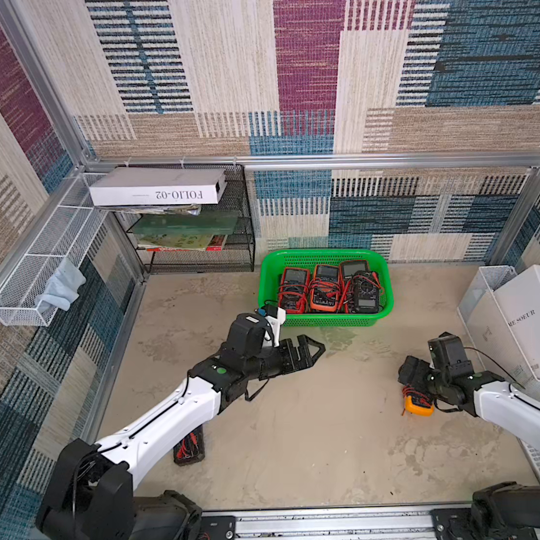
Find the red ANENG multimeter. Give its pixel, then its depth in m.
(351, 268), 1.085 m
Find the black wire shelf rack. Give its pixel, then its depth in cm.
(241, 250), 103.4 cm
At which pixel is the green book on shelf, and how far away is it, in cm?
(166, 230), 96.4 cm
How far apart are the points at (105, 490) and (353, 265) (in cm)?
83.8
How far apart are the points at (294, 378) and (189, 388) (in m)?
0.450
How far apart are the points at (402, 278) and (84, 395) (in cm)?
98.0
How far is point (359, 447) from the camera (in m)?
0.867
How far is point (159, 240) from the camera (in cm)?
102.5
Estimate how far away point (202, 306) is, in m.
1.139
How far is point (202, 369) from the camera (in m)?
0.606
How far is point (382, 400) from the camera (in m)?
0.939
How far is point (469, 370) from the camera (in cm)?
71.1
